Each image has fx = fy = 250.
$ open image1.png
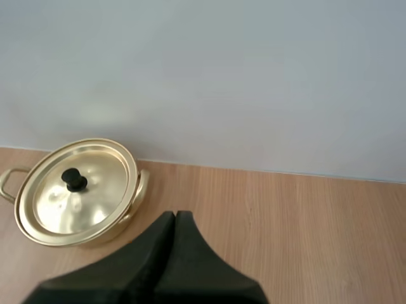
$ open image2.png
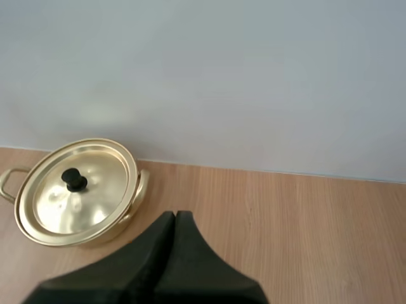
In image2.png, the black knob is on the left.
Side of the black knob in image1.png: left.
